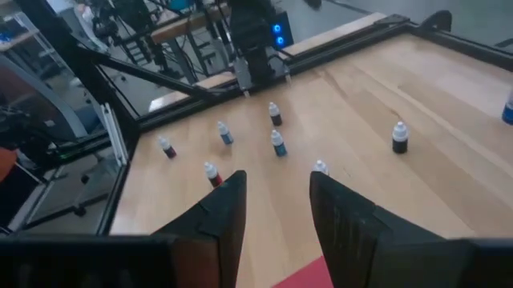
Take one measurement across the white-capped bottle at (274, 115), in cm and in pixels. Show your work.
Physical size ≈ 4.7 cm
Edges: (272, 102), (277, 125)
Size in the image = √((277 − 272)² + (125 − 102)²) = 24 px
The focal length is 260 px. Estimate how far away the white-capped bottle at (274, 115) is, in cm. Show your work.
Distance = focal length × physical size ÷ size in the image = 260 × 4.7 ÷ 24 = 50.9 cm
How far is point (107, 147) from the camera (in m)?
0.667
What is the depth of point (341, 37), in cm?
68.8
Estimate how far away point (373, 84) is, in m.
0.511
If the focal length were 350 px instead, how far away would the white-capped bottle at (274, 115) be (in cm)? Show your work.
Distance = focal length × physical size ÷ size in the image = 350 × 4.7 ÷ 24 = 68.5 cm
